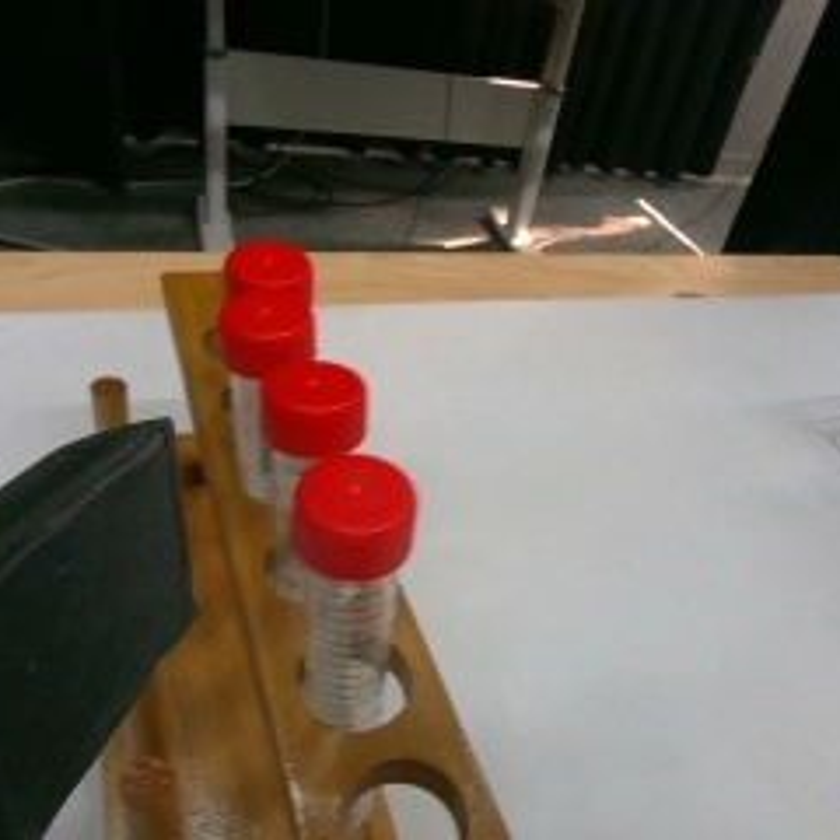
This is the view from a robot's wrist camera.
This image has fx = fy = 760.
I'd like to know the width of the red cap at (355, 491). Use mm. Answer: 19 mm
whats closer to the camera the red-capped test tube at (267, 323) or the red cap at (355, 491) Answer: the red cap
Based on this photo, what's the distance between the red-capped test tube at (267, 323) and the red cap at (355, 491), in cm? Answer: 5.2 cm
